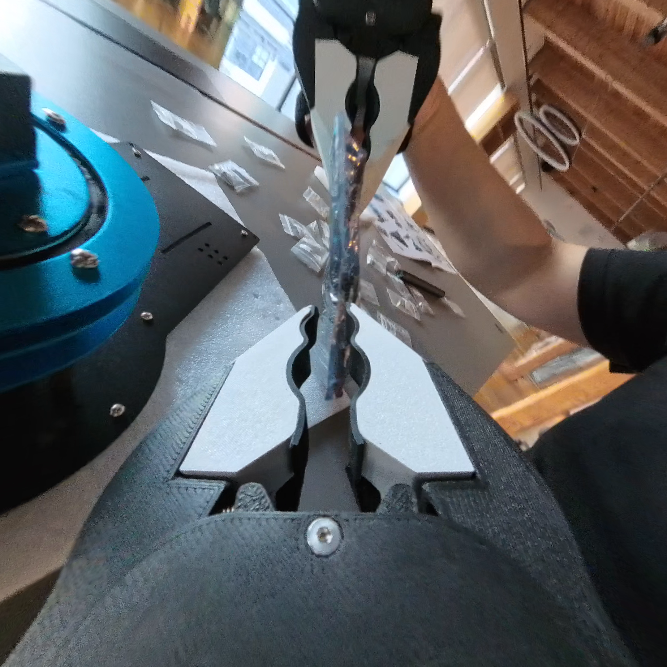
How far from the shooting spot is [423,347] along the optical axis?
0.404 m

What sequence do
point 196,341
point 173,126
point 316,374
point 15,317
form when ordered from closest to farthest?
point 15,317 < point 196,341 < point 316,374 < point 173,126

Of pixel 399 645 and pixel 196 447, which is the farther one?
pixel 196 447

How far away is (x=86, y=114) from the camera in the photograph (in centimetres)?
24.3

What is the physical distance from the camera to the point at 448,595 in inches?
1.71

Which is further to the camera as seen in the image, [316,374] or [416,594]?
[316,374]

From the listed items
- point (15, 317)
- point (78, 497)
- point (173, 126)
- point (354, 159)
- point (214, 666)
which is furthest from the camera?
point (173, 126)

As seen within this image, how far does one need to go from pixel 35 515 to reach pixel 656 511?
11.97 inches

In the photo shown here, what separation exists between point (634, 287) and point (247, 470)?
38.7cm

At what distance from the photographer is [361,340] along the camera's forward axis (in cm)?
10.6

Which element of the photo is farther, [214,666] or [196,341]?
[196,341]

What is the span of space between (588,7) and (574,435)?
5.966 metres

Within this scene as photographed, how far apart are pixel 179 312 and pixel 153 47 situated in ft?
1.700

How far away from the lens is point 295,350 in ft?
0.332

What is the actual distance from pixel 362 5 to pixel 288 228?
214 mm

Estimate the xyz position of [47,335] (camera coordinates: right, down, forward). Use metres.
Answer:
(-0.071, 0.000, 0.072)

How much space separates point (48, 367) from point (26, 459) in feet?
0.146

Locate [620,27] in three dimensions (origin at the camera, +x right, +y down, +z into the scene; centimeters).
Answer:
(332.3, -354.4, 336.4)

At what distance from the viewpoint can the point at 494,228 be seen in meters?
0.313

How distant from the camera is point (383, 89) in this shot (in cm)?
17.4

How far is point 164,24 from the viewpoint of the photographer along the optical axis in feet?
7.248

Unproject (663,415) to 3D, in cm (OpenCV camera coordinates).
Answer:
(23.2, 5.7, 20.5)

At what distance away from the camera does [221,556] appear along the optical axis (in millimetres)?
48
